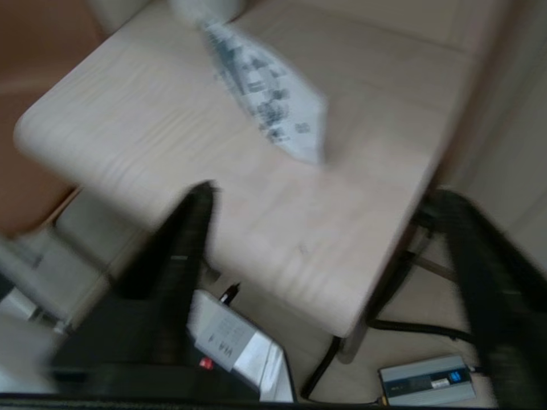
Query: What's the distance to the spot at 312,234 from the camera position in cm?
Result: The spot at 312,234 sits about 34 cm away.
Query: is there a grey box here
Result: yes
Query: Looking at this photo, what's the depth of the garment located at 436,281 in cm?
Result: I don't see the garment anywhere in the frame.
